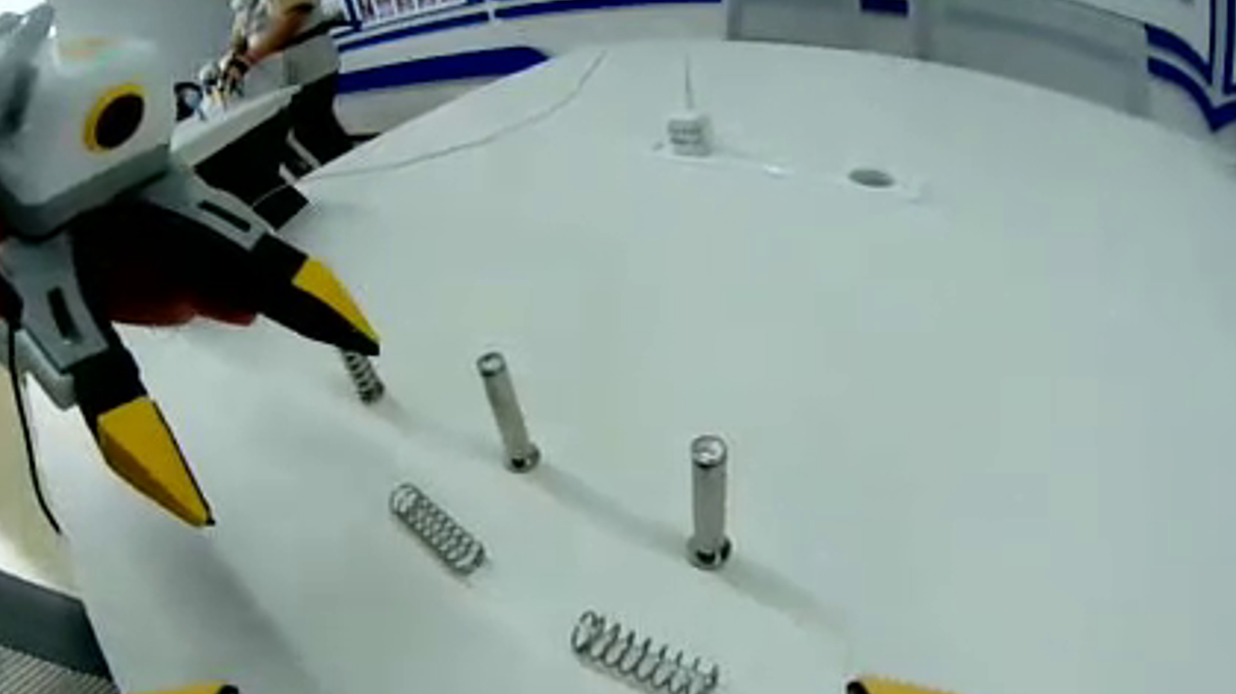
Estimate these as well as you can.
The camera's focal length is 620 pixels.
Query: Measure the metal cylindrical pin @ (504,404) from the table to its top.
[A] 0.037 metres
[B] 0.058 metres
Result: [B] 0.058 metres
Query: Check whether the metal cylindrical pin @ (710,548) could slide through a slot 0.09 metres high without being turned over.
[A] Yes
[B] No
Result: [A] Yes
